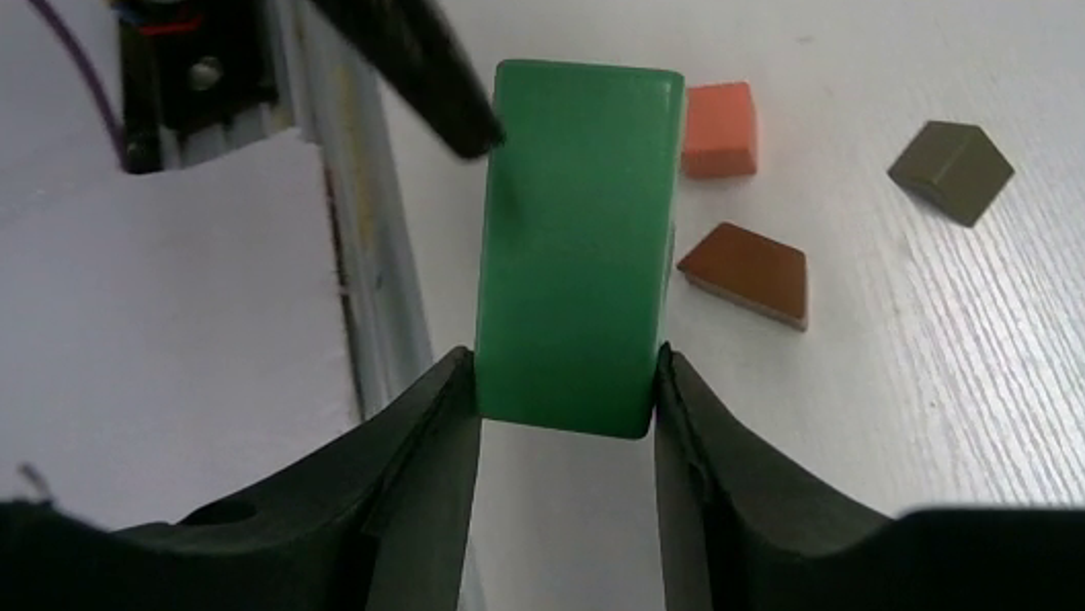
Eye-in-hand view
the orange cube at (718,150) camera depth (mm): 321
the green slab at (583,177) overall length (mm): 59
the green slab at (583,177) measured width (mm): 30
